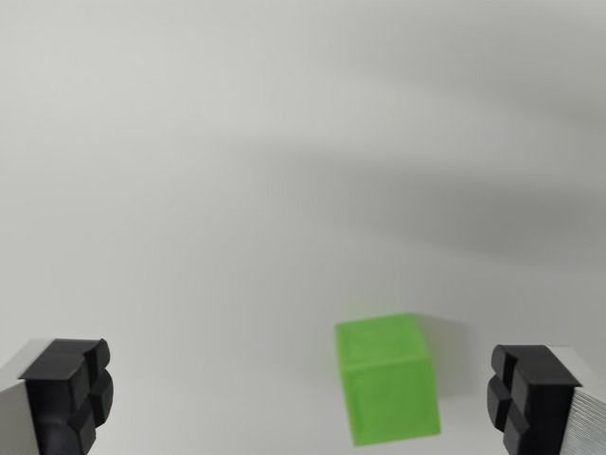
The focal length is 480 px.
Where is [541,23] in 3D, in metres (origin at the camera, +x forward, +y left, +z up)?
(0.270, -0.129, 0.115)

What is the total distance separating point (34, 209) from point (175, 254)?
0.301ft

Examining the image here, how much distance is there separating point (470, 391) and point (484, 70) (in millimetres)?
213

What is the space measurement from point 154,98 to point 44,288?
149 millimetres

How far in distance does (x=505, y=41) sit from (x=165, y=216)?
0.227 metres

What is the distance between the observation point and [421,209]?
0.986 feet

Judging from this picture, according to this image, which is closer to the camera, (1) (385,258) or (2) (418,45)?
(2) (418,45)

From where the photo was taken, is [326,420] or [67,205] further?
[326,420]

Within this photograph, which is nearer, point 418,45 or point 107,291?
point 418,45

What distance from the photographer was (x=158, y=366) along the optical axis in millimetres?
335

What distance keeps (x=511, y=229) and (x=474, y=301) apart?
53 millimetres

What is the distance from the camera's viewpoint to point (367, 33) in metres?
0.273

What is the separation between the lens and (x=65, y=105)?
11.30 inches

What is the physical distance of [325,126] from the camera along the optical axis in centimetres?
28.8

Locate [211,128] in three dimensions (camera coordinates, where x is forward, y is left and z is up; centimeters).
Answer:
(28.9, 6.0, 6.0)

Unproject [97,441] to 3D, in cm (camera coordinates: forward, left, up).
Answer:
(35.3, 15.7, -15.5)

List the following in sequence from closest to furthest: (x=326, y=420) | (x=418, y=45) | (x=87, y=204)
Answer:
(x=418, y=45) < (x=87, y=204) < (x=326, y=420)

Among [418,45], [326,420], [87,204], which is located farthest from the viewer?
[326,420]

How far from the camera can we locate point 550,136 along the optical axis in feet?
0.942

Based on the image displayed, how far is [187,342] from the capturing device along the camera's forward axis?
330 mm

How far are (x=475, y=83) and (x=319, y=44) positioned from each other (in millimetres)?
93

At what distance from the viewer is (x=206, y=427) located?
349 mm

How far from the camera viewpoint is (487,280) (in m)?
0.313
